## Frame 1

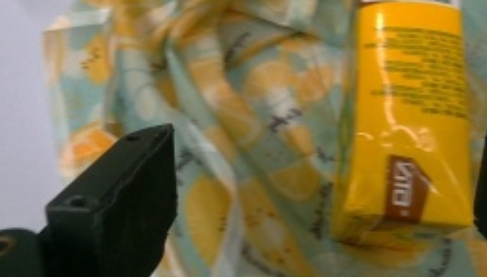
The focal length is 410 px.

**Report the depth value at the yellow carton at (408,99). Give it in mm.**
approx. 139 mm

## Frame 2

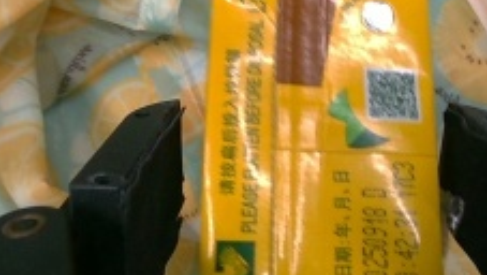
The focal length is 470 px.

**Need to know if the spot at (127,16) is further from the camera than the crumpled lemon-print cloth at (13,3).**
yes

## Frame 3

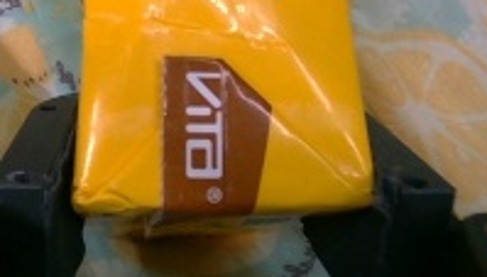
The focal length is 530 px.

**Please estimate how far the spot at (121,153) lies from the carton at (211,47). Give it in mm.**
approx. 19 mm

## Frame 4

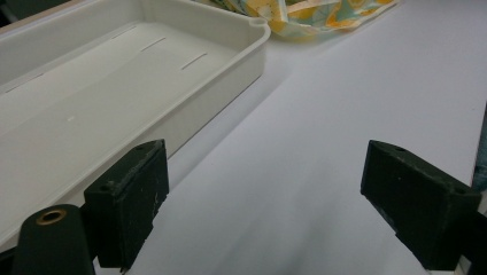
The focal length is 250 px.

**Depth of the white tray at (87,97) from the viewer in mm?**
approx. 228 mm

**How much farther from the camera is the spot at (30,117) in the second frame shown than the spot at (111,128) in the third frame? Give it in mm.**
72 mm

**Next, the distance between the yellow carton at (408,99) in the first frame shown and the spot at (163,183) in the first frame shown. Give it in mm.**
approx. 92 mm

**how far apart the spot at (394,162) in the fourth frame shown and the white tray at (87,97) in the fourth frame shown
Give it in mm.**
approx. 247 mm

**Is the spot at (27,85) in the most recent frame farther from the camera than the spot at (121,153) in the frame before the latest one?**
yes

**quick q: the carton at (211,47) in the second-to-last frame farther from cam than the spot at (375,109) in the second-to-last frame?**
no

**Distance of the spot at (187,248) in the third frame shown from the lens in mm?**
approx. 122 mm

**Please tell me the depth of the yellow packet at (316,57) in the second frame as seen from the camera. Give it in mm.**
approx. 108 mm

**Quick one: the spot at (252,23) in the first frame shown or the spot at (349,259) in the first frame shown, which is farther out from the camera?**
the spot at (252,23) in the first frame shown

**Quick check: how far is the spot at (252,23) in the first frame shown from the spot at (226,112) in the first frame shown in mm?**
approx. 75 mm

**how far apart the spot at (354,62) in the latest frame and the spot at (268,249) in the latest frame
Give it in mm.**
approx. 195 mm

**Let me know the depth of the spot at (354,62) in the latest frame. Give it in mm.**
approx. 242 mm

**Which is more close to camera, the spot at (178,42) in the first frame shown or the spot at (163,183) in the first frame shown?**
the spot at (163,183) in the first frame shown

